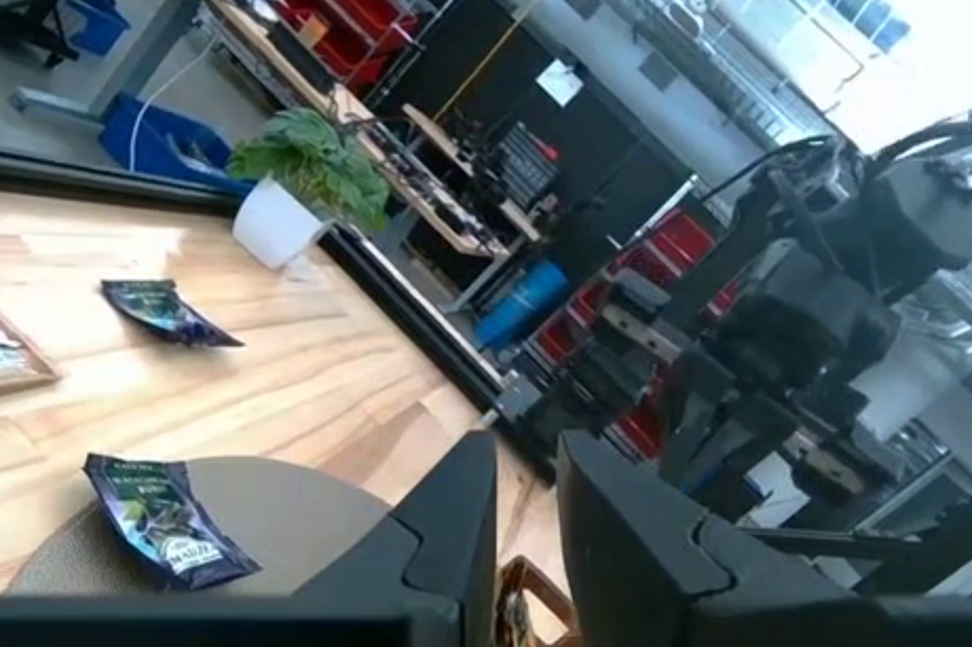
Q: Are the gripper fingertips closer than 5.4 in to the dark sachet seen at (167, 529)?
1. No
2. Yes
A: 1.
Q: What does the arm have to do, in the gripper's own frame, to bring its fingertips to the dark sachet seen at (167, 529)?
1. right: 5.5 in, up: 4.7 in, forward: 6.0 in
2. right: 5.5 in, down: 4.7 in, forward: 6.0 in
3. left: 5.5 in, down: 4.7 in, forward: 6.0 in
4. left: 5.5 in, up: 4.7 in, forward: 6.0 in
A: 3.
